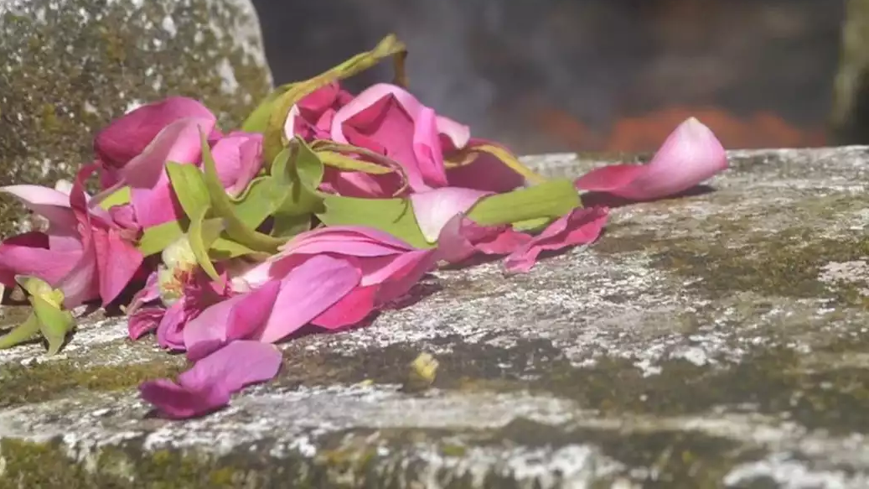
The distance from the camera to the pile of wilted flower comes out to 0.59 meters.
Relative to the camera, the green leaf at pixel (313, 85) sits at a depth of 0.60 meters.
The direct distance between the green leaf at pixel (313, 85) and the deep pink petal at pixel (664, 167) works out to 0.14 meters.
